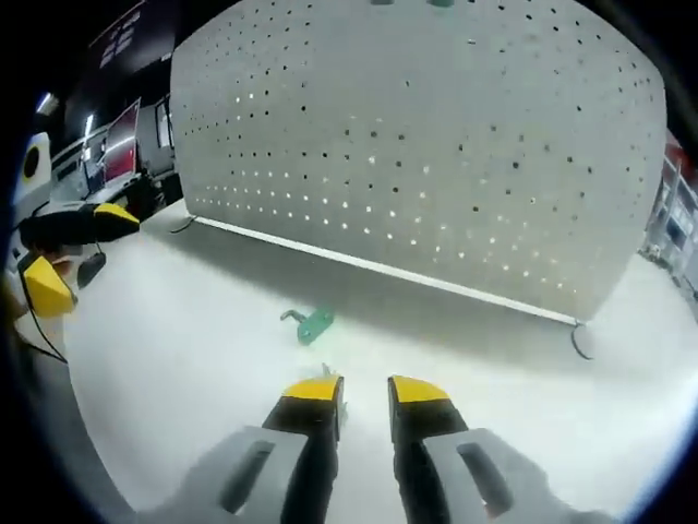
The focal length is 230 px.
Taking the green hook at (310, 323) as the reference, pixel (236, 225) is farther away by 14 cm.
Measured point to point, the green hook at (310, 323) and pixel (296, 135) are 19 cm apart.
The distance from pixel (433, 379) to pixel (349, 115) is 24 cm.
